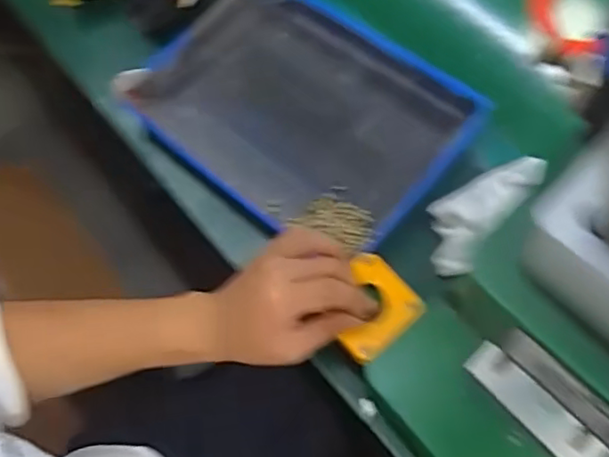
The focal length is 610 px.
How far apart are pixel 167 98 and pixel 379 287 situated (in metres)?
0.33

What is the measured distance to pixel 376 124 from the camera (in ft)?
2.09

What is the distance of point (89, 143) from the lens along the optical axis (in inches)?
79.50

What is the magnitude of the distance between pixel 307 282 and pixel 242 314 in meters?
0.06

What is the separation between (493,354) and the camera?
0.46 m

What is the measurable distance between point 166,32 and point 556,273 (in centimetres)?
62.5

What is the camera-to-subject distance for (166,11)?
715 millimetres

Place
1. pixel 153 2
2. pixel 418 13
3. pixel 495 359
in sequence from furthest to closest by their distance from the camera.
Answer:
pixel 418 13 → pixel 153 2 → pixel 495 359

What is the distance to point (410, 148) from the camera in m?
0.62

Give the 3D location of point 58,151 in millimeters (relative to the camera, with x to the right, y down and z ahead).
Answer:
(-861, -275, 2151)

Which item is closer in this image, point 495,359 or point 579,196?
point 579,196

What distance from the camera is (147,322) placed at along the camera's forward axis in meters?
0.51

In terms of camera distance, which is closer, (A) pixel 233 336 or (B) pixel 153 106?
(A) pixel 233 336

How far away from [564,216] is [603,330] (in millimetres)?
39

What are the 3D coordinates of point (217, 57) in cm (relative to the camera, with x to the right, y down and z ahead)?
(-9.8, -19.4, 67.2)

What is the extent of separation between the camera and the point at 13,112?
2.09 metres

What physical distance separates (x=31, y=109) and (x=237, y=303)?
1823 mm

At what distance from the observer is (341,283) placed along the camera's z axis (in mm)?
462

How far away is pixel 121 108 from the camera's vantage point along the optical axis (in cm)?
65.3

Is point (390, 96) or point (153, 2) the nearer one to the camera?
point (390, 96)

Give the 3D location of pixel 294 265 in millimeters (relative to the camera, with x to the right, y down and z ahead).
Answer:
(-7, 27, 471)

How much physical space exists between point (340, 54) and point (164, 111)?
7.99 inches

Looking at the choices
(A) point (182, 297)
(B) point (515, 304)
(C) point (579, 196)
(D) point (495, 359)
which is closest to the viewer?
(C) point (579, 196)
